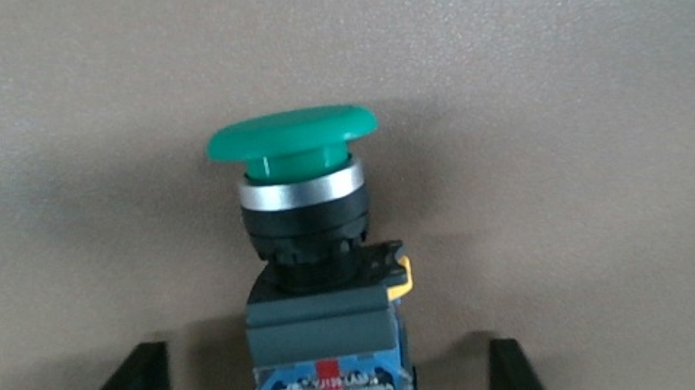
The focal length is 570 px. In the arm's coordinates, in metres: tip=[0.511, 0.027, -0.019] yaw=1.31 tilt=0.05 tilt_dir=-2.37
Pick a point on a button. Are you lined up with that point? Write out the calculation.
Button: pixel (311, 262)
Spot straight below the gripper: (328, 352)
Gap right in the image ~ 0.000 m
Gap up in the image ~ 0.036 m
Image right, in the arm's axes = (cos(yaw), sin(yaw)) = (cos(1.31), sin(1.31)) = (0.258, 0.966)
Image up, in the arm's axes = (-sin(yaw), cos(yaw)) = (-0.966, 0.258)
Move = gap right * image right + gap up * image up = 0.000 * (0.258, 0.966) + 0.036 * (-0.966, 0.258) = (-0.035, 0.009) m
New position = tip + move = (0.511, 0.027) + (-0.035, 0.009) = (0.476, 0.036) m
Distance to move = sqrt((-0.035)**2 + 0.009**2) = 0.036 m
Lined up (within 0.02 m)? 0.036 >= 0.02, so no
